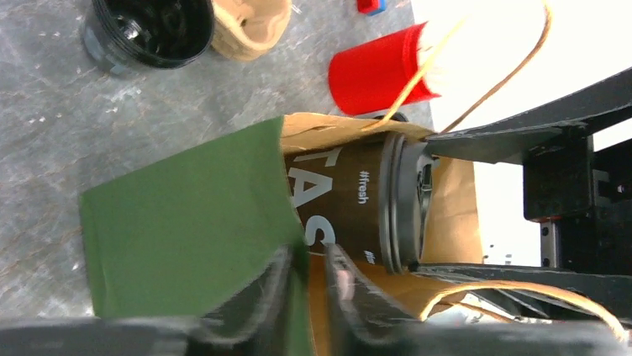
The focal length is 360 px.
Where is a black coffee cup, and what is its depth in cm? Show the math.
Pixel: (144, 35)
Endpoints: (82, 37), (211, 37)
Span in pixels = 211 − 82 = 129 px
Physical span ≈ 11.2 cm
Distance from the camera = focal length × physical span ÷ span in pixels = 360 × 11.2 ÷ 129 = 31.3 cm
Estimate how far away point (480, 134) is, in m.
0.211
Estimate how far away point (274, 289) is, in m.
0.093
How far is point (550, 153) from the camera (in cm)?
22.2
